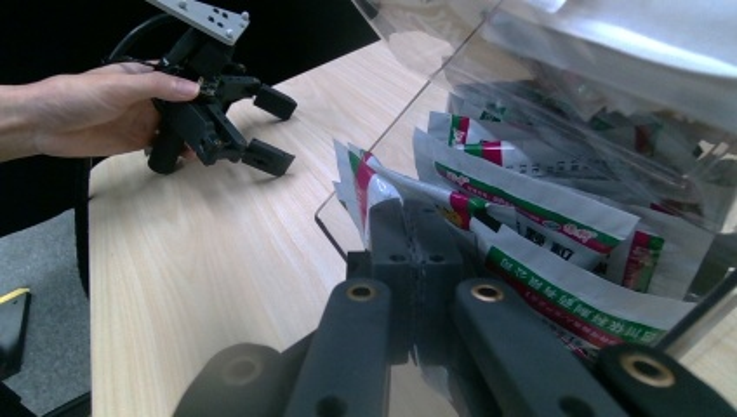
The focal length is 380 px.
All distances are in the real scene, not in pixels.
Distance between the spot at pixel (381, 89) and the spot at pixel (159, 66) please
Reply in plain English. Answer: The spot at pixel (381, 89) and the spot at pixel (159, 66) are 213 millimeters apart.
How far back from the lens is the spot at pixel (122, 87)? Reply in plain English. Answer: The range from the camera to the spot at pixel (122, 87) is 276 millimeters.
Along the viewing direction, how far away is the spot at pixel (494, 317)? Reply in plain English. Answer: Relative to the camera, the spot at pixel (494, 317) sits at a depth of 63 millimeters.
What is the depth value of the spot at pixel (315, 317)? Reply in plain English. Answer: The distance between the lens and the spot at pixel (315, 317) is 231 millimeters.
